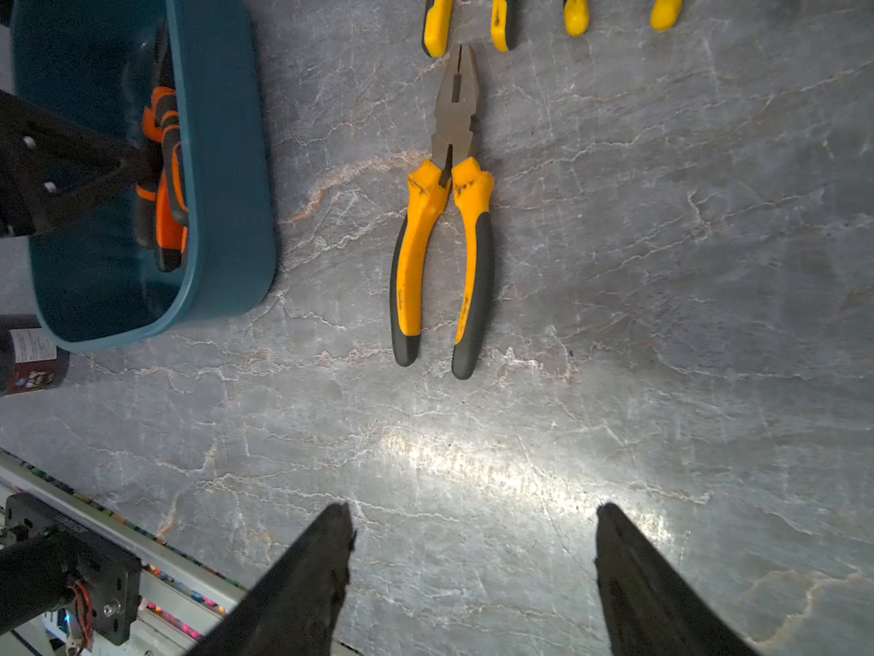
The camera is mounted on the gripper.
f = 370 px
Query: Vertical direction only, in the image: which way is the white label located at [33, 347] from the pliers located at [430, 181], up or down?
Result: down
Query: Based on the image, should the gripper go right or left to steer clear of the pliers located at [430, 181]?
Result: right
Query: Which way along the image's horizontal axis does the white label located at [33, 347] need to go to meet the pliers located at [430, 181]? Reply with left or right.
Result: right
Query: Which way, closer to the camera or farther from it, must the pliers located at [430, 181] be carried to arrive at the white label located at [33, 347]?
Result: farther
